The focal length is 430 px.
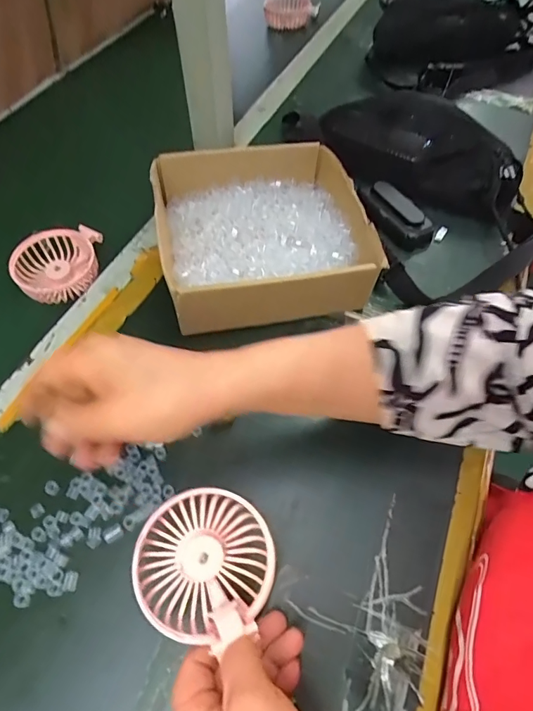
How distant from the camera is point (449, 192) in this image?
1.691 feet

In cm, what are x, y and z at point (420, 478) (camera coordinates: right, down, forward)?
(13.5, 10.8, 38.0)

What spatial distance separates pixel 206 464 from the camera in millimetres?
370

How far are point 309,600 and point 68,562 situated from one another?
0.598ft

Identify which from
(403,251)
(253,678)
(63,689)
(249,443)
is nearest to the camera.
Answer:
(253,678)

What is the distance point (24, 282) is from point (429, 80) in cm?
67.7

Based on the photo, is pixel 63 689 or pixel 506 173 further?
pixel 506 173

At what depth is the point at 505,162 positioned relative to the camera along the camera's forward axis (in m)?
0.51

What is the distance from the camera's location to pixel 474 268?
550mm

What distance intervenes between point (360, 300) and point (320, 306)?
0.04 metres

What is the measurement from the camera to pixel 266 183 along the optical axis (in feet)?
1.67

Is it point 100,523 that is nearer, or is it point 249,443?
point 100,523

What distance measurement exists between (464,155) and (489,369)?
0.34 meters

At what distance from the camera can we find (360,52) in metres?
0.71

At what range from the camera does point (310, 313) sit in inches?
17.66

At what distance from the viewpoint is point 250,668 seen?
0.796 feet

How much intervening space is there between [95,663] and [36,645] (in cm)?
4.3

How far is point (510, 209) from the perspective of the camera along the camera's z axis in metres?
0.53

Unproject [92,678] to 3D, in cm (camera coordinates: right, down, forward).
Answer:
(-11.7, 21.8, 29.2)

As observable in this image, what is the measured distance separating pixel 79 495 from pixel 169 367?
0.16m

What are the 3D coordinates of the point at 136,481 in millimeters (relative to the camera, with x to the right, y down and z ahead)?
(-107, 104, 357)

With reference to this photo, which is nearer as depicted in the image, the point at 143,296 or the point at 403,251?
the point at 143,296

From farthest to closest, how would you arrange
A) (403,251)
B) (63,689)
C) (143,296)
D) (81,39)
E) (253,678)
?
(81,39)
(403,251)
(143,296)
(63,689)
(253,678)
